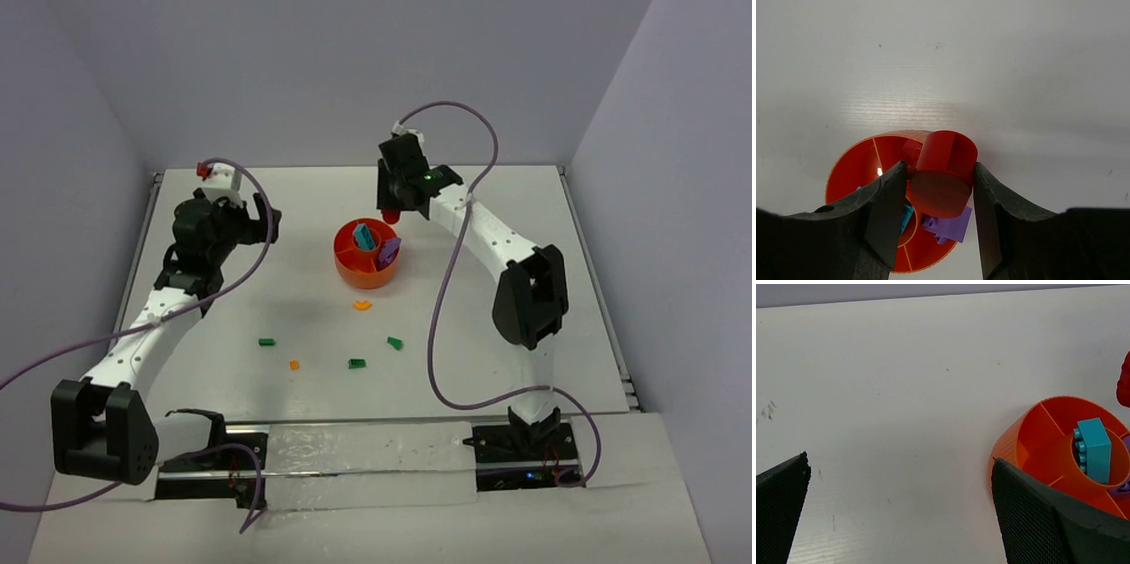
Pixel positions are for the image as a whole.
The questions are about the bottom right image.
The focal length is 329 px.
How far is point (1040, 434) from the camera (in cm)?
35.7
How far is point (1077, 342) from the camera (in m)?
0.528
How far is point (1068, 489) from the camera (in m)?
0.312
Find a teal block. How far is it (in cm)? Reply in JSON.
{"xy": [1097, 449], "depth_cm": 27.6}
